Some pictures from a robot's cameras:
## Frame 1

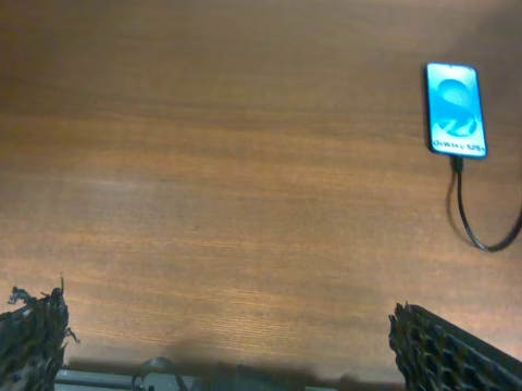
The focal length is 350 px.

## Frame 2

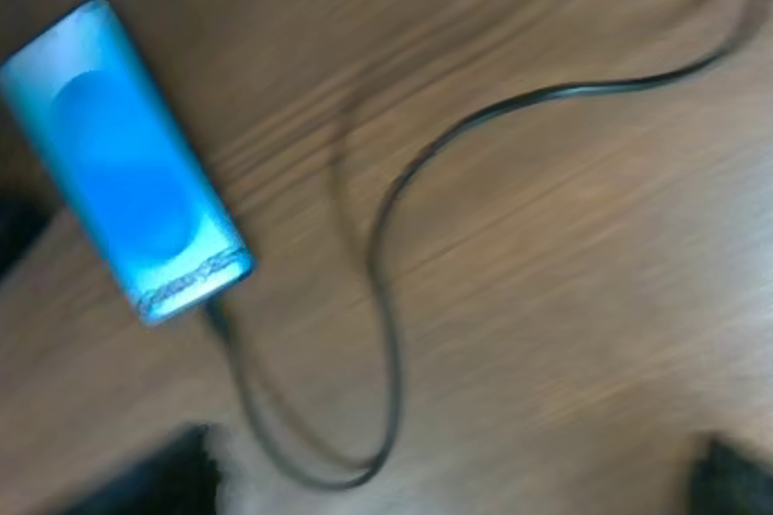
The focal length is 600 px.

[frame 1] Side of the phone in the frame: right.
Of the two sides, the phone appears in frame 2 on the left.
